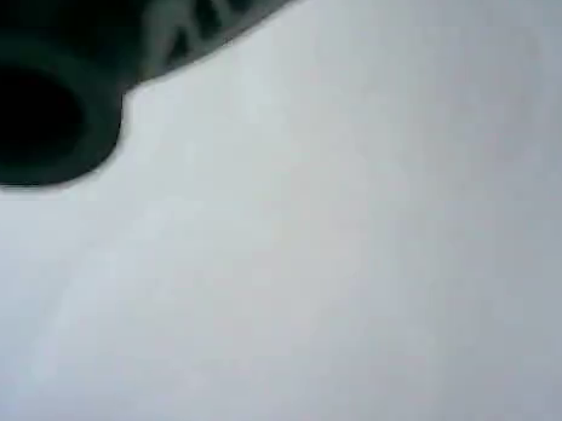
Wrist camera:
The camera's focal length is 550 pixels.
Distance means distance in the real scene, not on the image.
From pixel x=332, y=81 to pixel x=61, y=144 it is 14.1 cm.
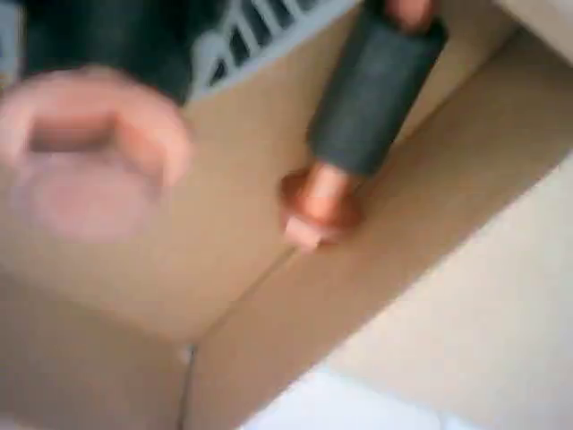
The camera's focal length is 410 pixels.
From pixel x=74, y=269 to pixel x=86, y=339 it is 3.2 cm.
